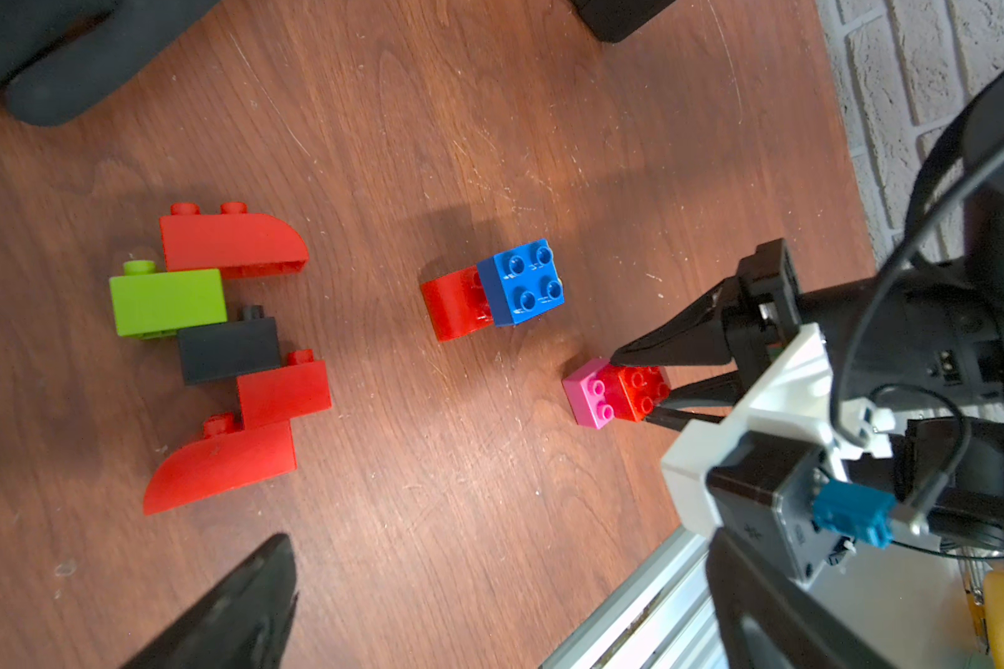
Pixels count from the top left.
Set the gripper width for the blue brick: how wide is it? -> around 36 millimeters
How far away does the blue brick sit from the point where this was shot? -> around 196 millimeters
